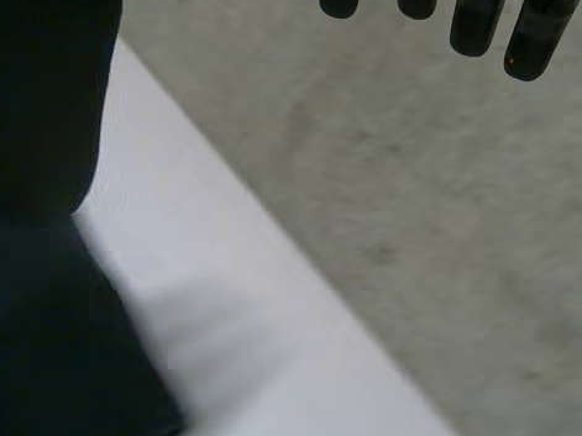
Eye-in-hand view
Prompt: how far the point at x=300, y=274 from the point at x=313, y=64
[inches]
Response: 9.8 inches

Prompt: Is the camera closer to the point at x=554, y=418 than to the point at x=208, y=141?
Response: yes

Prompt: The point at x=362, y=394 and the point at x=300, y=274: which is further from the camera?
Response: the point at x=300, y=274

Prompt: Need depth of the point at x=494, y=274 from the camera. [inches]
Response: 20.2 inches

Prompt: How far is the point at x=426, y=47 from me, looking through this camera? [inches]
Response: 20.6 inches

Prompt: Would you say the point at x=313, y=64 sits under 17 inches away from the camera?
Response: no

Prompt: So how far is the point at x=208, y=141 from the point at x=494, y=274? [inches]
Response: 15.0 inches

